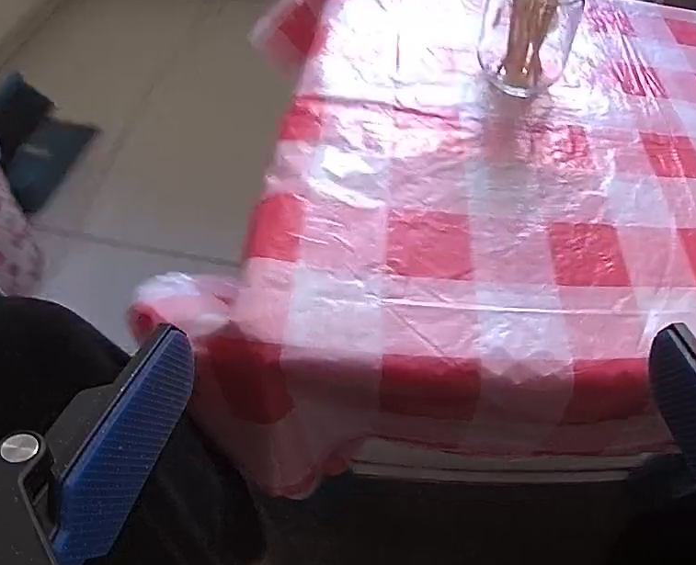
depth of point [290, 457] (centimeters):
36.9
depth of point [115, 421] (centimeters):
9.1
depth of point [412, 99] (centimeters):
45.4
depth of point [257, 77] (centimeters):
112.1
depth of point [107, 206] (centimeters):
93.3
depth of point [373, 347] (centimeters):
32.8
